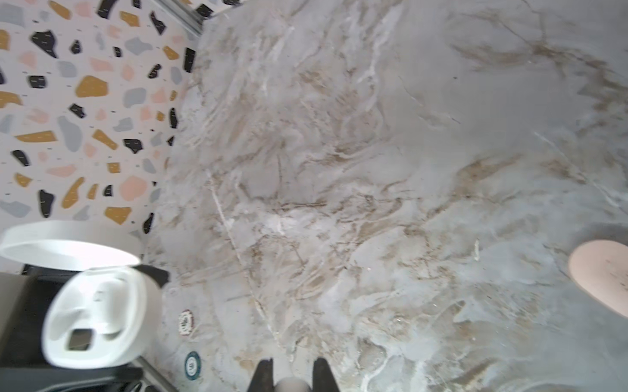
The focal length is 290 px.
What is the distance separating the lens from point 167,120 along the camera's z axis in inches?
27.92

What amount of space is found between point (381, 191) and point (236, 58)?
422 mm

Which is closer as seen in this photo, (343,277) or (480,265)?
(480,265)

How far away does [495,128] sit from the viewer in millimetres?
311

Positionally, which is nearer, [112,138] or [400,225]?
[400,225]

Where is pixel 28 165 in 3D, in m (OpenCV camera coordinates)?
(-0.532, -0.053, 0.502)

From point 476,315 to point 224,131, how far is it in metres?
0.486

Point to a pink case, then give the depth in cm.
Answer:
(627, 281), 21.8 cm

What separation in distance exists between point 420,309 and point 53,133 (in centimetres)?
69.1

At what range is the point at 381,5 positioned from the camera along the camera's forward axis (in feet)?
1.400

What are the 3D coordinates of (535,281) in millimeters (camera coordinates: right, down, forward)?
(193, 71, 264)

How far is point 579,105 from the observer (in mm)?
281

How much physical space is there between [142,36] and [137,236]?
1.428 ft

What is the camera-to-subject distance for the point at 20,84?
48.7cm

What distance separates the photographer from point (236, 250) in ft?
1.530

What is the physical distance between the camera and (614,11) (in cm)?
28.5

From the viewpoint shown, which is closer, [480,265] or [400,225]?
[480,265]

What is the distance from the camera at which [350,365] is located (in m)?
0.327
